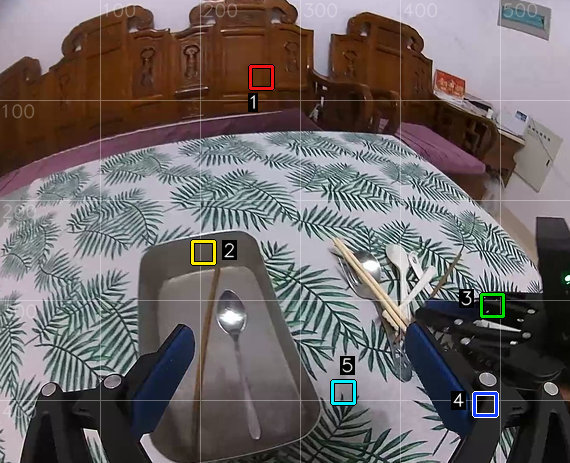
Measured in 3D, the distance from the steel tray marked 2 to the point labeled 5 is 8 in.
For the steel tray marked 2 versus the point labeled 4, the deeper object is the steel tray marked 2.
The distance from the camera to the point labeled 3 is 7 in.
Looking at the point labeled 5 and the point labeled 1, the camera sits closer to the point labeled 5.
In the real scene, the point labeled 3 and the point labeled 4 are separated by 7 in, point to point.
